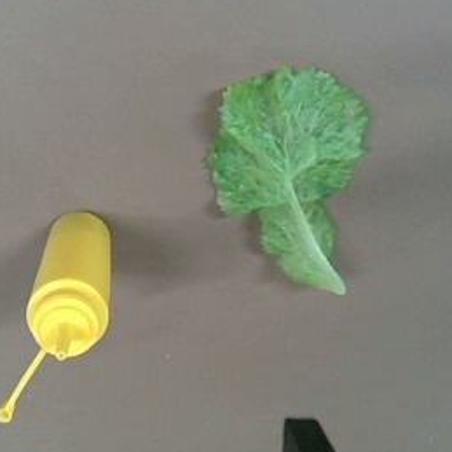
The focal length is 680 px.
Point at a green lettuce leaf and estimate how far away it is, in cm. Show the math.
Position in the image: (288, 145)
Opposite edges: (272, 254), (297, 69)
Apparent span = sqrt((297 - 272)**2 + (254 - 69)**2) = 187 px
Real span ~ 13.8 cm
Depth = focal length * real span / apparent span = 680 * 13.8 / 187 = 50.2 cm
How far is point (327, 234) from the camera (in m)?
0.51
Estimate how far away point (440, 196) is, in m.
0.52
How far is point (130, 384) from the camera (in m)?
0.56
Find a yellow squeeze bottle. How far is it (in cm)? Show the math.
Position in the image: (67, 311)
Opposite edges: (27, 312), (103, 333)
Apparent span = sqrt((103 - 27)**2 + (333 - 312)**2) = 79 px
Real span ~ 4.5 cm
Depth = focal length * real span / apparent span = 680 * 4.5 / 79 = 38.7 cm
